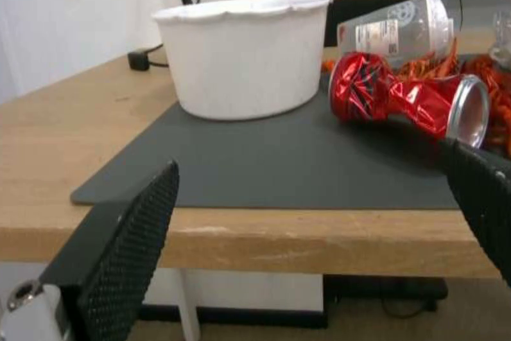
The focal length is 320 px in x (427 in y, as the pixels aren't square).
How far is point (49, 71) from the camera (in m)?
0.89
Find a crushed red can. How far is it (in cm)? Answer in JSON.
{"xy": [447, 107], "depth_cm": 22.1}
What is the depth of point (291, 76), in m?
0.34
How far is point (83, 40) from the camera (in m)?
0.85
